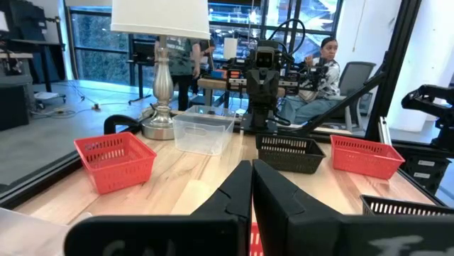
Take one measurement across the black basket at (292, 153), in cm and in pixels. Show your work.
True size ≈ 14.4 cm
Edge pixels: (258, 150), (323, 158)
Apparent size = √((323 - 258)² + (158 - 150)²) = 65 px
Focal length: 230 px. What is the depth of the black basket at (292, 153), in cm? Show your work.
Depth = focal length · true size / apparent size = 230 · 14.4 / 65 = 51.0 cm
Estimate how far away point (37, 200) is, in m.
0.361
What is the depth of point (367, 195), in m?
0.359
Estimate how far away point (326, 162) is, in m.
0.605
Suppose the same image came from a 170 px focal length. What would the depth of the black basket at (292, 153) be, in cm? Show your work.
Depth = focal length · true size / apparent size = 170 · 14.4 / 65 = 37.7 cm
